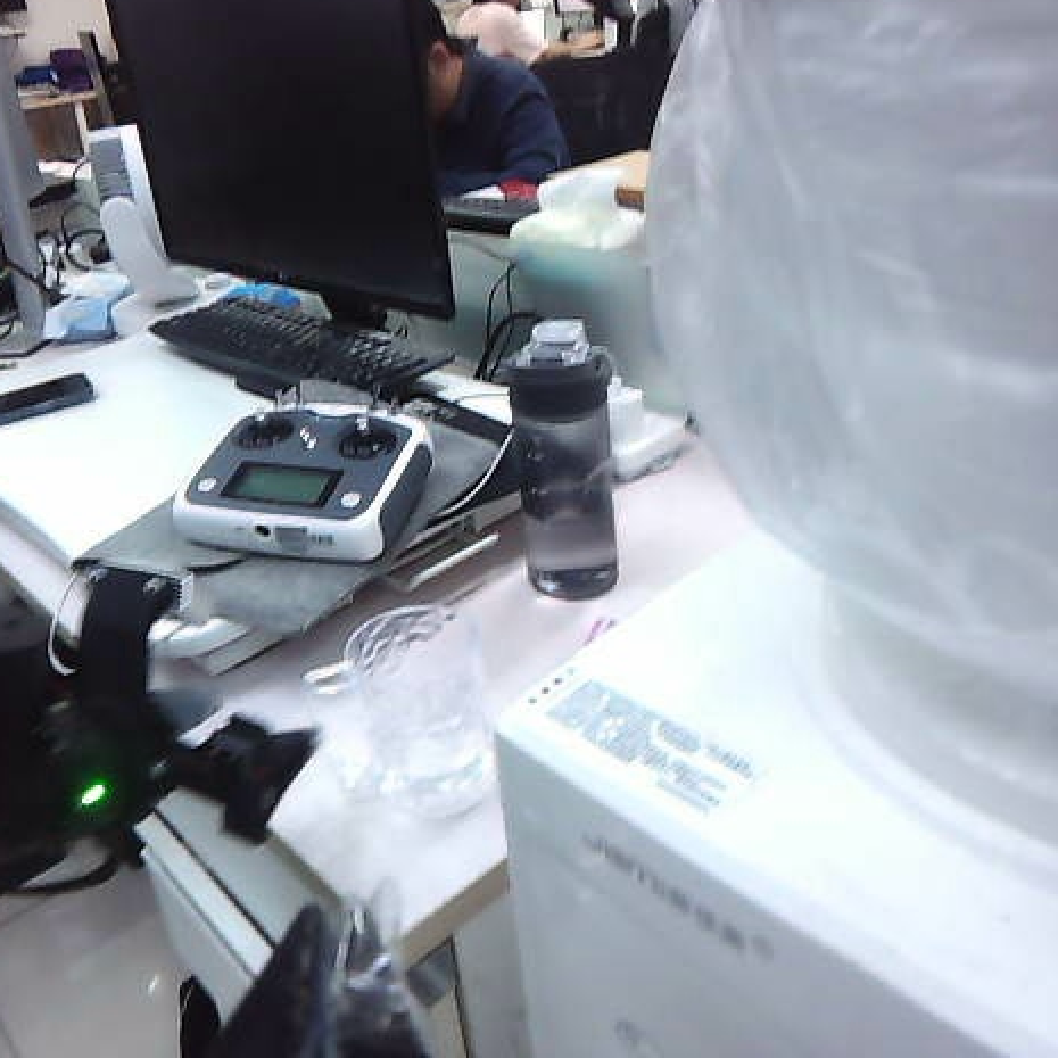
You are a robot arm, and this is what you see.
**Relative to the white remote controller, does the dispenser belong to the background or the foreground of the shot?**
the foreground

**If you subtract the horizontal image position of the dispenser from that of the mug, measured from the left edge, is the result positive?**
no

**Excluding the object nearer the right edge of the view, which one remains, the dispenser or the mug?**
the mug

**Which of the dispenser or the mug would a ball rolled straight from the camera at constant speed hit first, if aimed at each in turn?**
the dispenser

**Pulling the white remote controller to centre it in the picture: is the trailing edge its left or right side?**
left

